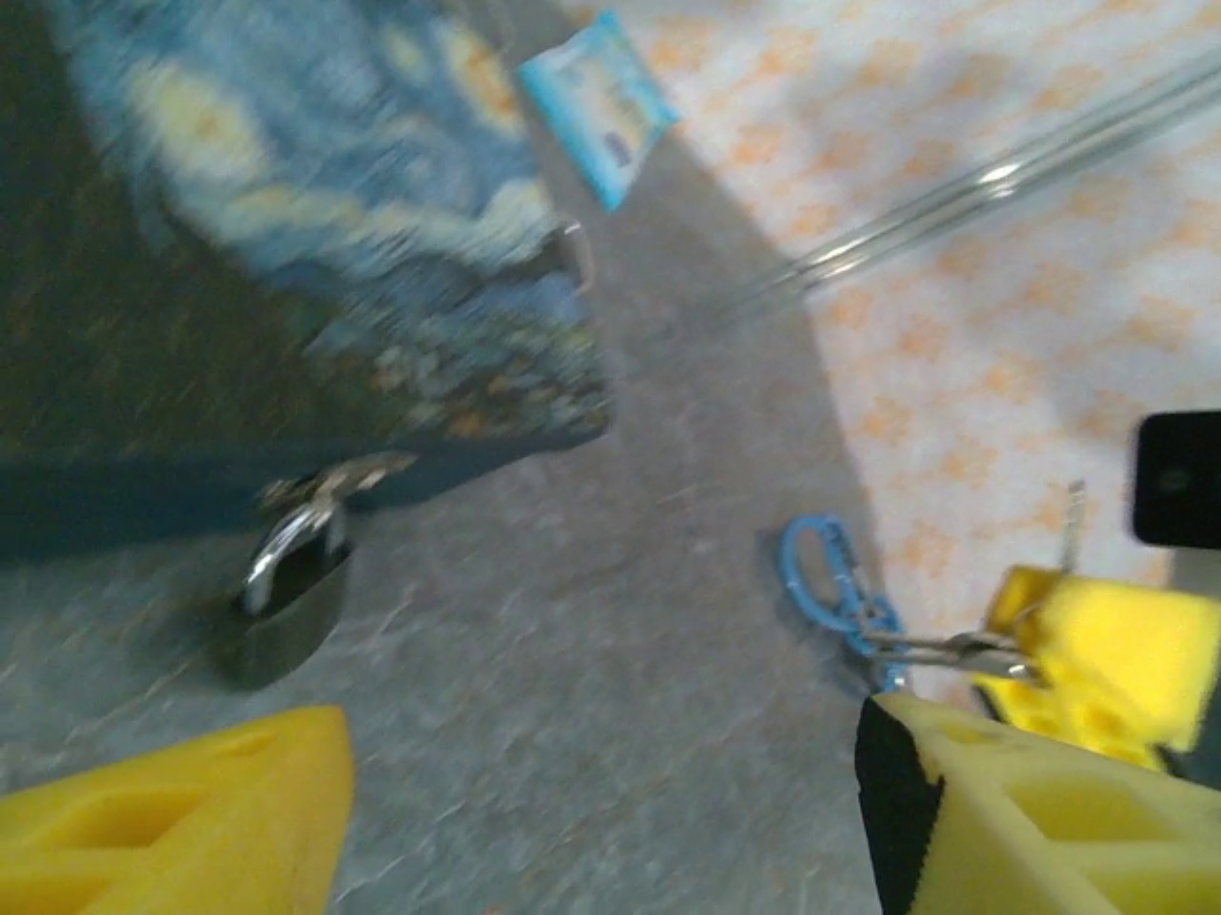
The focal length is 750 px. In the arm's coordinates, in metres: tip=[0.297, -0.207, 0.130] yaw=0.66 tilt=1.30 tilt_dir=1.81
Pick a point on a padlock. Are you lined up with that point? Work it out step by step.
Padlock: at (287, 610)
Going straight down, the gripper lands at: (129, 830)
Offset right in the image ≈ 0.005 m
Offset up in the image ≈ 0.042 m
Image right, in the arm's axes = (cos(yaw), sin(yaw)) = (cos(0.66), sin(0.66)) = (0.790, 0.613)
Image up, in the arm's axes = (-sin(yaw), cos(yaw)) = (-0.613, 0.790)
Move = offset right · image right + offset up · image up = 0.005 · (0.790, 0.613) + 0.042 · (-0.613, 0.790) = (-0.022, 0.036) m
New position = tip + move = (0.297, -0.207) + (-0.022, 0.036) = (0.275, -0.171) m
Length of the move = √((-0.022)² + 0.036²) = 0.042 m
Lined up (within 0.02 m)? 0.042 ≥ 0.02, so no
